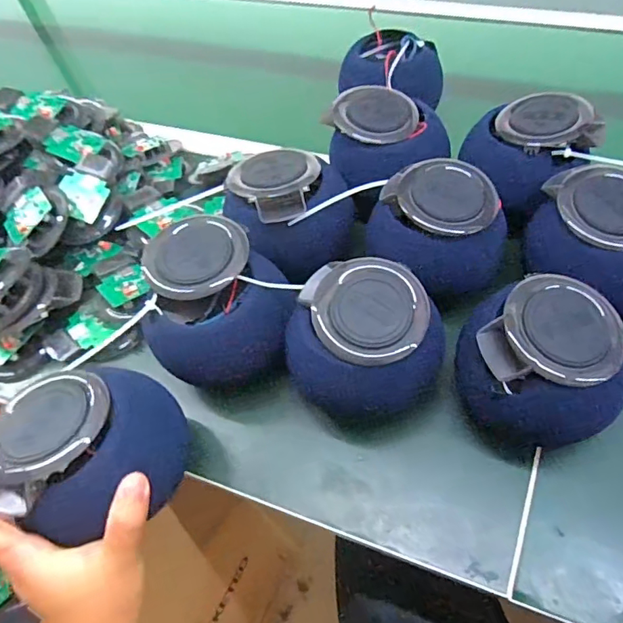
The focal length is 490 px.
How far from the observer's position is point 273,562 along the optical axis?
1.040 metres

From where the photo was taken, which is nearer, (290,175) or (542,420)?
(542,420)

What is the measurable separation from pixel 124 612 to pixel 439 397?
294 mm

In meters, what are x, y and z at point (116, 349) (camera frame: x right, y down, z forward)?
(-0.211, 0.044, 0.567)

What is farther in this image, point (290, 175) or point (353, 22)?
point (353, 22)

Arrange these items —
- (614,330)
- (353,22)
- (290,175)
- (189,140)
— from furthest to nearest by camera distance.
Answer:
(353,22)
(189,140)
(290,175)
(614,330)

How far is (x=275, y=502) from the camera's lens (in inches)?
16.08

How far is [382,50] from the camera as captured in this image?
0.636 meters

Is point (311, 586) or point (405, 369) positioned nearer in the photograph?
point (405, 369)

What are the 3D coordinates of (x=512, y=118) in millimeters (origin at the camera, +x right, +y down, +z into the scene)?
(208, -195, 493)

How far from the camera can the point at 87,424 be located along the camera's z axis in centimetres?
36.6

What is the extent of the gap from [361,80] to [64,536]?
1.975ft

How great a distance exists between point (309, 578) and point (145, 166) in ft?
2.840

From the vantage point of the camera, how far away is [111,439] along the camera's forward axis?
1.208ft

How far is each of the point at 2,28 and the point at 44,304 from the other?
99.8 cm

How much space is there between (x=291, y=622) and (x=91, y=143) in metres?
0.947

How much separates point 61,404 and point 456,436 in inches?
12.41

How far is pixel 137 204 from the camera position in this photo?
615 millimetres

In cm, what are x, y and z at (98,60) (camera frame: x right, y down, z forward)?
(-47.1, -56.3, 121.9)

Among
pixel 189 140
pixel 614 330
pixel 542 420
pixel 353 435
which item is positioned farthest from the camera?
pixel 189 140

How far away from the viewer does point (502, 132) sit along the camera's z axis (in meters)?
0.493

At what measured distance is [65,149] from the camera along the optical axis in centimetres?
64.6

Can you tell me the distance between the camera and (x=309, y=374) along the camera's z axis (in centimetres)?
43.2
